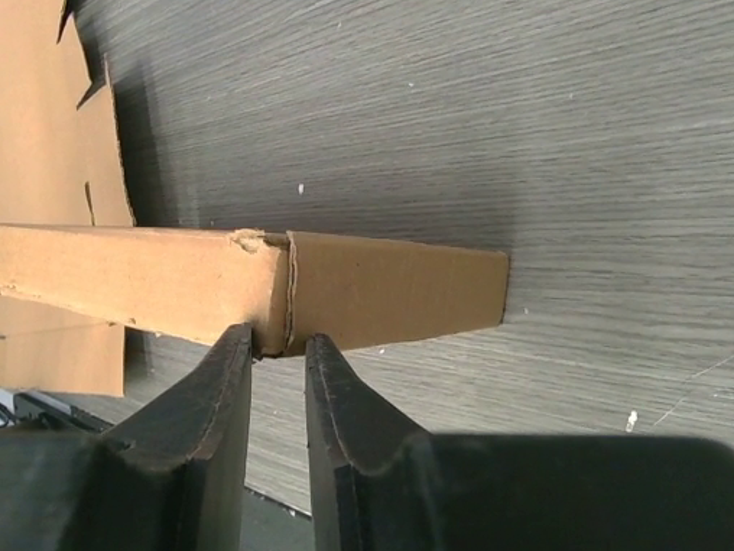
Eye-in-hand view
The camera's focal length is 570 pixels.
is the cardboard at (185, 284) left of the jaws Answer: Yes
